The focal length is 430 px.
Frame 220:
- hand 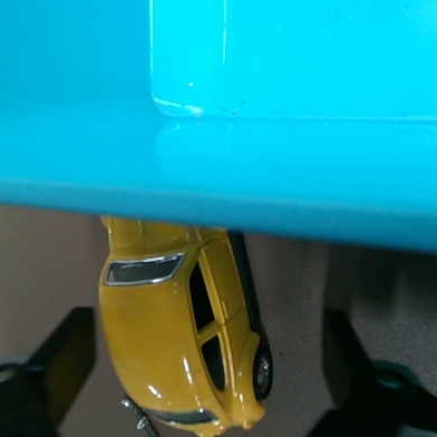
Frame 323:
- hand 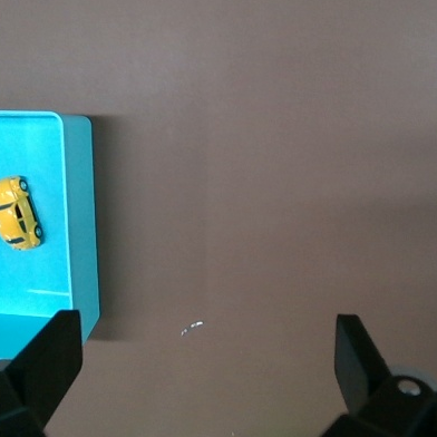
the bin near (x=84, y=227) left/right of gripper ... Left
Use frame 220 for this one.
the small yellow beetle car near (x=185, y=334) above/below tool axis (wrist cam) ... Up: 15 mm
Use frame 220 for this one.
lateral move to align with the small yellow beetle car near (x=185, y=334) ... Left: 5 mm
